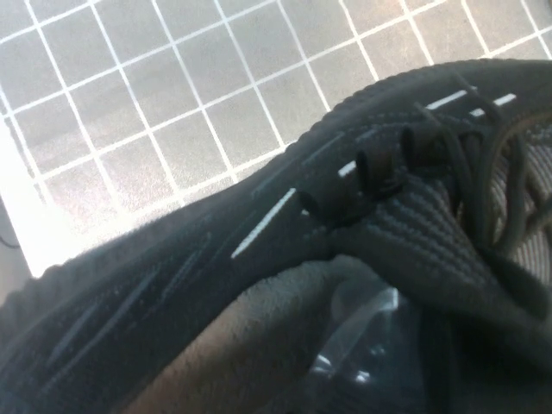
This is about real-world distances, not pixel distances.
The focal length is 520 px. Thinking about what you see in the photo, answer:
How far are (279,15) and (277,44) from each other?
0.020 meters

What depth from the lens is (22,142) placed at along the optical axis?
1.149ft

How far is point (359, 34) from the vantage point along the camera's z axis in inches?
14.29

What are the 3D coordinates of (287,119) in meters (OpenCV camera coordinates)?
(0.013, -0.065, 0.357)

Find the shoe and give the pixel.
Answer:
(173, 285)

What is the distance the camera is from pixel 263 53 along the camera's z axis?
0.360 metres

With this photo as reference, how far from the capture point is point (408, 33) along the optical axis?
14.34 inches

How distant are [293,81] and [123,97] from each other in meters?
0.117

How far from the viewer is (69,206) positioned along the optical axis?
348 millimetres

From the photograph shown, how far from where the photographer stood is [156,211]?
34.9 cm

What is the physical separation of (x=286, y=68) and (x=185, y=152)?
91 mm

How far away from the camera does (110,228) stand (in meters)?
0.347

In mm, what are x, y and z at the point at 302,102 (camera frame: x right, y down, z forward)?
(23, -77, 358)

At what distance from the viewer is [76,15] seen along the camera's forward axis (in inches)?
14.12

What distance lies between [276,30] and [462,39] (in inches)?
5.12
